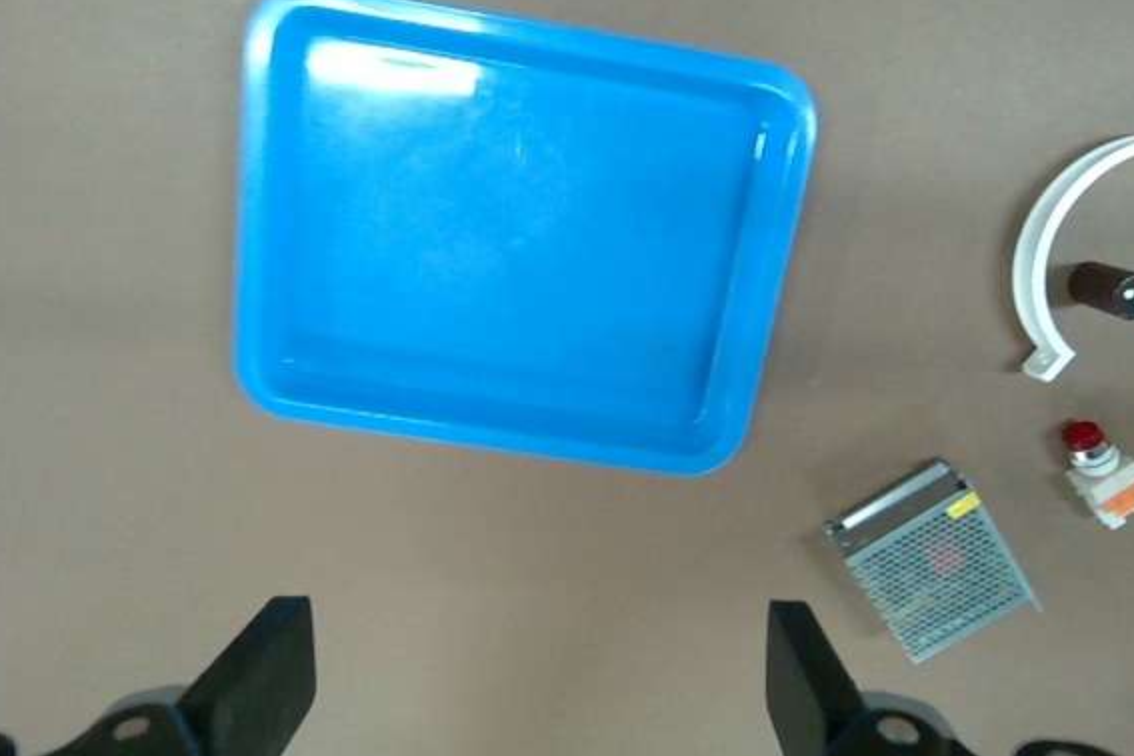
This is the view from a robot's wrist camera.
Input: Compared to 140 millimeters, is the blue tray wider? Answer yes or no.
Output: Yes
